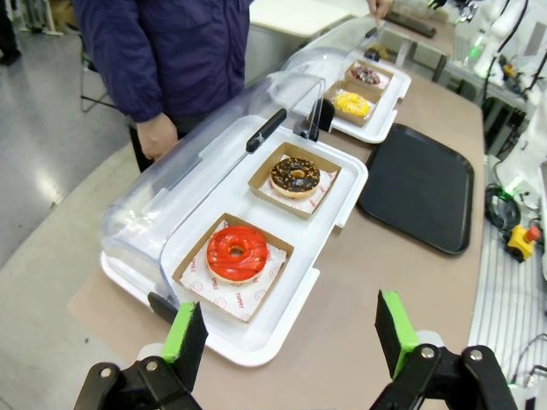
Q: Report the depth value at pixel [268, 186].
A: 22.9 inches
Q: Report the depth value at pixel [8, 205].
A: 55.5 inches
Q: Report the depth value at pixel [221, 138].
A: 24.1 inches
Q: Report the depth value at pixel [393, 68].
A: 38.1 inches
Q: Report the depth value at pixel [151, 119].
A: 21.5 inches
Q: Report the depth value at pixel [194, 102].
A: 24.9 inches
